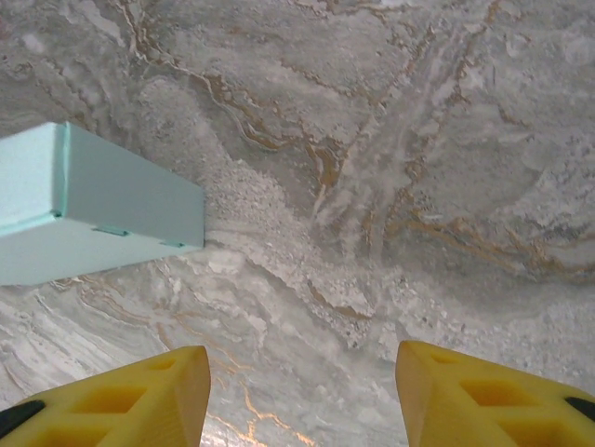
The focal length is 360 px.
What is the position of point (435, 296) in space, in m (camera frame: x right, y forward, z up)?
(0.071, 0.188, -0.038)

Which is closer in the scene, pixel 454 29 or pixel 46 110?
pixel 454 29

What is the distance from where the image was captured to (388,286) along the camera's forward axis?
196mm

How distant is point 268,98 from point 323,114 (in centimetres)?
4.1

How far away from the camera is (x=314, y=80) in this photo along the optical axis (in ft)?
0.75

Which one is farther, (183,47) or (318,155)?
(183,47)

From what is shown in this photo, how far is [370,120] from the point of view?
213mm

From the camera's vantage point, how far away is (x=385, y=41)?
219 millimetres

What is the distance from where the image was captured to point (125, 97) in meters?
0.27

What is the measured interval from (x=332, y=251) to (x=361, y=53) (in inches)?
4.84

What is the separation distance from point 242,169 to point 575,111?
18.5cm

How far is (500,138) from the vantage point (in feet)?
0.63

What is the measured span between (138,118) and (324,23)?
14.8 centimetres

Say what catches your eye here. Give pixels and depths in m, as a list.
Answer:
- box (94, 201): 0.152 m

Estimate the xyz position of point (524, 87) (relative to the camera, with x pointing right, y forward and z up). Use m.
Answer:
(0.120, 0.191, 0.073)

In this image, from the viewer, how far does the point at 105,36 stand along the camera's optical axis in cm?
29.0

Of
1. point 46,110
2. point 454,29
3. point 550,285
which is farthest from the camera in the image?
point 46,110

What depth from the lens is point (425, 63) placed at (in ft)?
0.69
